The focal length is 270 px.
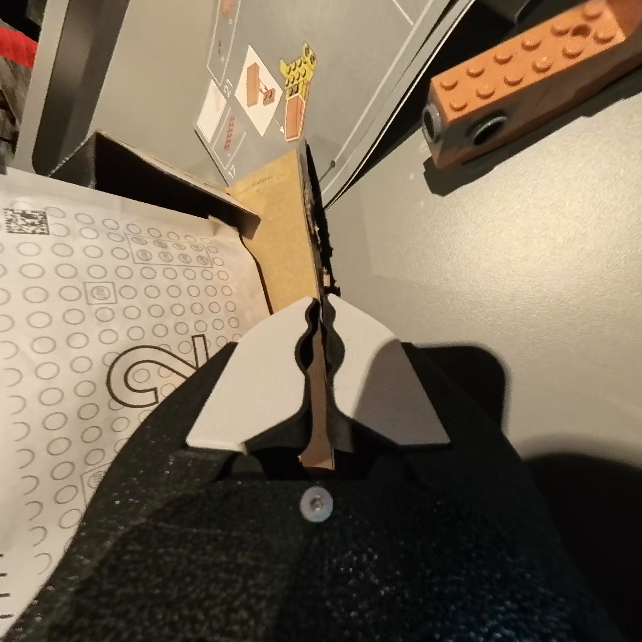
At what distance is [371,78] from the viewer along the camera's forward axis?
0.115m

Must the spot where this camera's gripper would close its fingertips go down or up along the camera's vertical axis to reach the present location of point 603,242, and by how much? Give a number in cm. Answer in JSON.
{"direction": "up", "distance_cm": 1.8}

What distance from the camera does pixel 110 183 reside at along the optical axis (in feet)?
0.425

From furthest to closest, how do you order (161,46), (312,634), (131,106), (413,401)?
(131,106) → (161,46) → (413,401) → (312,634)

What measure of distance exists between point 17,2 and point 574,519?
193.2 cm

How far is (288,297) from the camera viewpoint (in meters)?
0.161

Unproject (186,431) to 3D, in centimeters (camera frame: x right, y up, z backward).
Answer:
(-3.3, -2.7, -6.5)

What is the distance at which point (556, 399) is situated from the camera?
0.106m

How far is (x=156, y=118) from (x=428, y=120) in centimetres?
23.9

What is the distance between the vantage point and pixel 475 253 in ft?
0.384

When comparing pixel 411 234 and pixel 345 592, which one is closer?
pixel 345 592

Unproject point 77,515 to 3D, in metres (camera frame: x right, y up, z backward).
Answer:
(-0.071, -0.056, -0.078)

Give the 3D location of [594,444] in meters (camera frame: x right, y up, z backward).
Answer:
(0.102, -0.046, -0.101)

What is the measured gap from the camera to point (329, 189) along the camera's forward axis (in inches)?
5.83

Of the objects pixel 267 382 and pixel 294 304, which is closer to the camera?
pixel 267 382

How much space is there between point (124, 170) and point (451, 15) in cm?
14.7

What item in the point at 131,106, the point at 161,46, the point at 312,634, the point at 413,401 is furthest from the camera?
the point at 131,106

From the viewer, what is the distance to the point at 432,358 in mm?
128

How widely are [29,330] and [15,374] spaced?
0.014 m

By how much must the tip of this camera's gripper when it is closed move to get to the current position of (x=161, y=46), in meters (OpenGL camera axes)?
(-0.129, 0.211, -0.075)

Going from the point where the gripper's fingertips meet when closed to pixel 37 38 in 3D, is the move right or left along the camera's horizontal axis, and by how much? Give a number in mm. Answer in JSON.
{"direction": "left", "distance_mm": 1206}

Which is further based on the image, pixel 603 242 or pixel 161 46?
pixel 161 46

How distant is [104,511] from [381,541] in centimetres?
5.2

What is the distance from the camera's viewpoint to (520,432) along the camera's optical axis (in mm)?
112

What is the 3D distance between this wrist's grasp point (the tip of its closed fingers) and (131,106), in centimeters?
27.0

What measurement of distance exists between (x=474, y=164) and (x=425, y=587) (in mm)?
140

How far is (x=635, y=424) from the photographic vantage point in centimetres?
9.5
